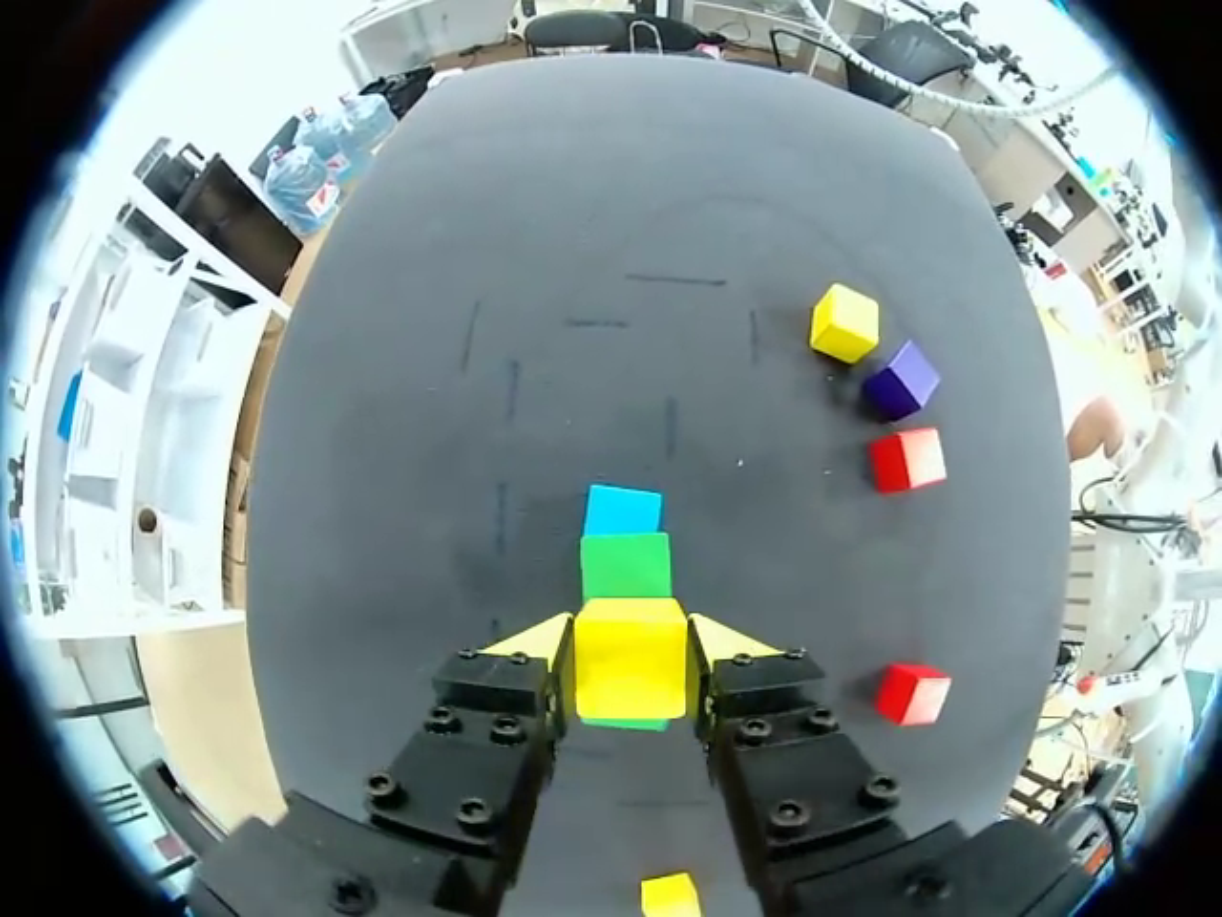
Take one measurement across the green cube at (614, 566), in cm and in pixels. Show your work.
Actual span ~ 3.0 cm
Edges: (581, 567), (669, 565)
Span in pixels = sqrt((669 - 581)**2 + (567 - 565)**2) = 88 px
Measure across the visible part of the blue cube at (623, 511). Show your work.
Actual span ~ 3.1 cm
Edges: (587, 511), (661, 511)
Span in pixels = 661 - 587 = 74 px
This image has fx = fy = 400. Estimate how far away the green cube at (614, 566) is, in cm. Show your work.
Distance from the camera = focal length * actual span / span in pixels = 400 * 3.0 / 88 = 13.6 cm
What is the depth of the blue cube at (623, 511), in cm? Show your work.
Distance from the camera = focal length * actual span / span in pixels = 400 * 3.1 / 74 = 16.8 cm
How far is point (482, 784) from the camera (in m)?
0.04
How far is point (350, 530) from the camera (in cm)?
19.3
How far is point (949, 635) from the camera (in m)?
0.18
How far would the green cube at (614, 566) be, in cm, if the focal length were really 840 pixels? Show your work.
Distance from the camera = focal length * actual span / span in pixels = 840 * 3.0 / 88 = 28.6 cm
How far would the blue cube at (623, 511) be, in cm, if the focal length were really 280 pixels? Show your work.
Distance from the camera = focal length * actual span / span in pixels = 280 * 3.1 / 74 = 11.7 cm
